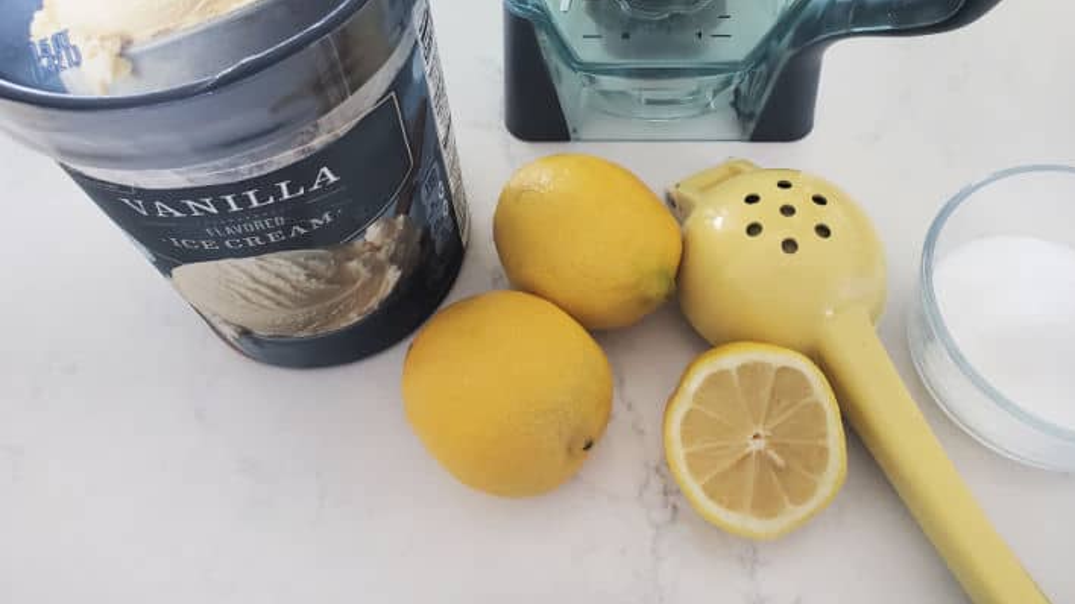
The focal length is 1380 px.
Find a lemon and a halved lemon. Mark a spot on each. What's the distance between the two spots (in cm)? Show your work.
Lemon: at (507, 392), depth ≈ 43.7 cm
Halved lemon: at (755, 439), depth ≈ 44.8 cm
Gap across the image ≈ 8.2 cm
Depth gap = 44.8 - 43.7 = 1.1 cm
Total distance = √(gap across the image² + depth gap²) = √(8.2² + 1.1²) = 8.3 cm
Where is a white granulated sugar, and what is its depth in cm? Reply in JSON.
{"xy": [1051, 333], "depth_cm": 49.5}
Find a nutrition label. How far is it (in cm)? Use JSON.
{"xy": [442, 113], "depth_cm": 46.7}
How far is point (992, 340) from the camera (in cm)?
49.4
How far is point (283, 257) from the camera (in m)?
0.43
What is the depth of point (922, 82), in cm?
58.1
